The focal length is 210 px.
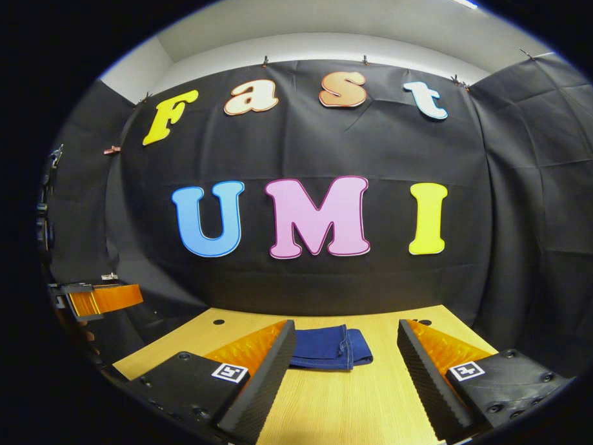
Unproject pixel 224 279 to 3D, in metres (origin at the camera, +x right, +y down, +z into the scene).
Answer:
(-0.249, 0.210, 0.640)

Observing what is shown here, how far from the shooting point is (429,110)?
51.2 cm

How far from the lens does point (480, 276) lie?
1.706 ft

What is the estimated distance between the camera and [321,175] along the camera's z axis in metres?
0.569

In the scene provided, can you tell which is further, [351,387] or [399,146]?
[399,146]

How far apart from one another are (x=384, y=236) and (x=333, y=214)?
16.4 cm

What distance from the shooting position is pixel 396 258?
1.821 feet

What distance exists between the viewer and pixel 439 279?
54.2 centimetres

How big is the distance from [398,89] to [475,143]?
36.7cm

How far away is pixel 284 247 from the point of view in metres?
0.594

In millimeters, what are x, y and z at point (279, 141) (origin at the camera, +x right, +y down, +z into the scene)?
(-60, -273, 580)

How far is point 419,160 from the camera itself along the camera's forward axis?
528 mm

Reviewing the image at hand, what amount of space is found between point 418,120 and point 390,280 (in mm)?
610

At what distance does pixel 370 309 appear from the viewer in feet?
1.908

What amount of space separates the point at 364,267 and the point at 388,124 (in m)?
0.513

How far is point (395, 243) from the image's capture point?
0.552 m

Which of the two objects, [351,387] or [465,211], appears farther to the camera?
[465,211]

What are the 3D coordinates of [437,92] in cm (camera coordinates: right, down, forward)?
(48.9, -58.7, 49.8)

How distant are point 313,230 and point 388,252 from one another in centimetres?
23.2

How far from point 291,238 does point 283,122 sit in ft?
1.318

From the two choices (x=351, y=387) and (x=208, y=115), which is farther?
(x=208, y=115)
